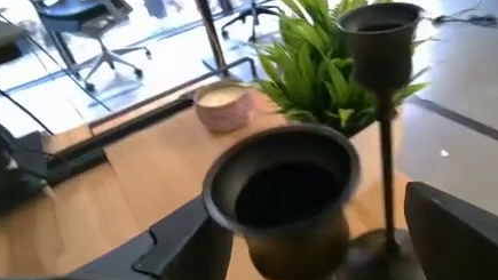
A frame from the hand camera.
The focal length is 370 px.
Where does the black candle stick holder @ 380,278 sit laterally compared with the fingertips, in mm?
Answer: Right: 41 millimeters.
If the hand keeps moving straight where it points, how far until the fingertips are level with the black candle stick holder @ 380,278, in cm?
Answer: 8.0 centimeters.
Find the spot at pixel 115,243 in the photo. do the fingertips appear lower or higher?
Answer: Higher.
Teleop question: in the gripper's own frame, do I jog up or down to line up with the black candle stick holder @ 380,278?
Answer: Down.
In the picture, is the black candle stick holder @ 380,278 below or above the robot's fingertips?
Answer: Below.
